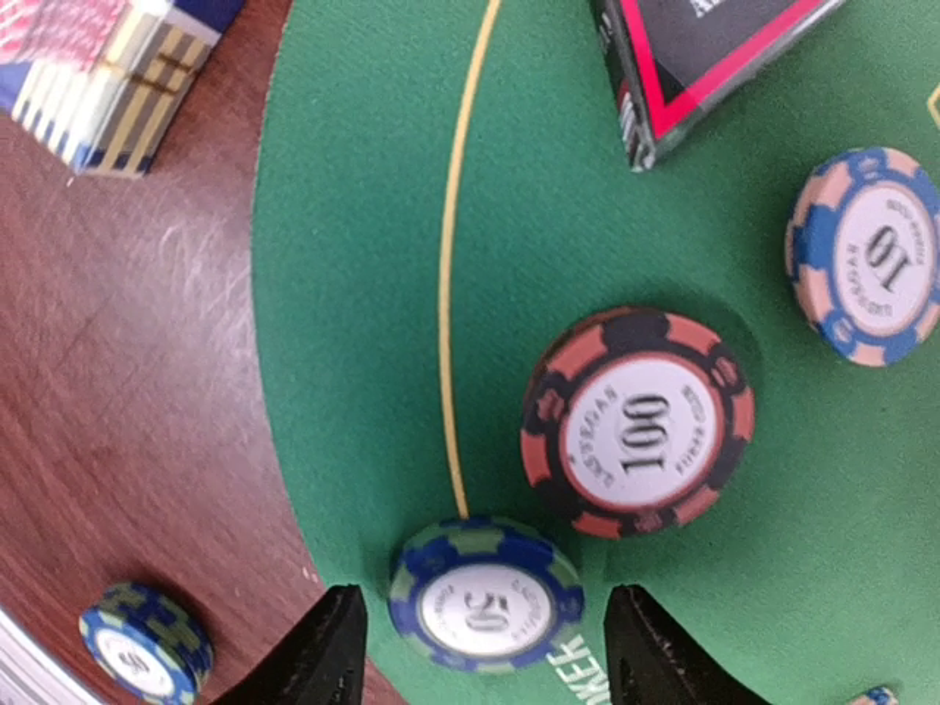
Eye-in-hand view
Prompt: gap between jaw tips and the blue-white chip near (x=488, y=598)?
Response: about 0.7 centimeters

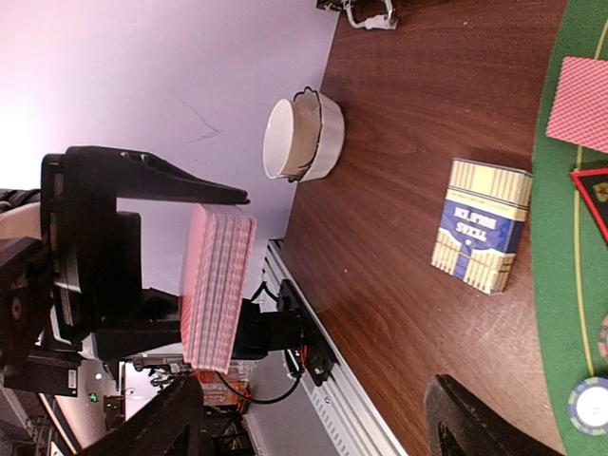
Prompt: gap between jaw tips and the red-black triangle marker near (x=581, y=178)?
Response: about 19.5 centimeters

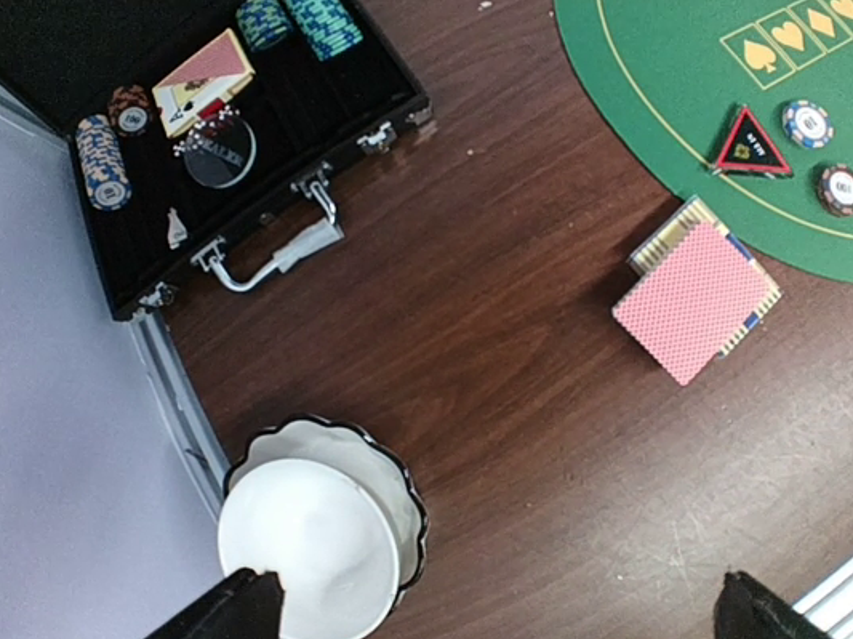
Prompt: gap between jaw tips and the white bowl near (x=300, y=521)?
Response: about 23.4 centimeters

